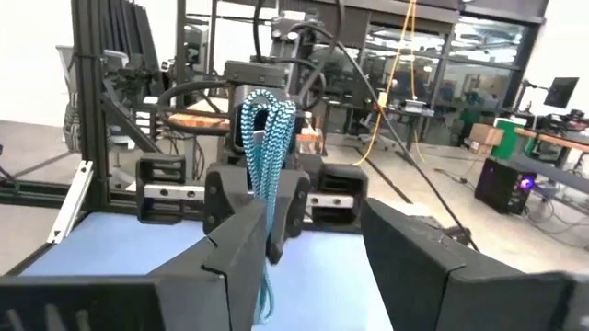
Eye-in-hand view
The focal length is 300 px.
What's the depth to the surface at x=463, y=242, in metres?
0.63
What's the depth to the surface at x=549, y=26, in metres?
4.37
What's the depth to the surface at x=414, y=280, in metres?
0.07
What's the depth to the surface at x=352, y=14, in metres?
4.38
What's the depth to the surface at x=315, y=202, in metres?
0.24
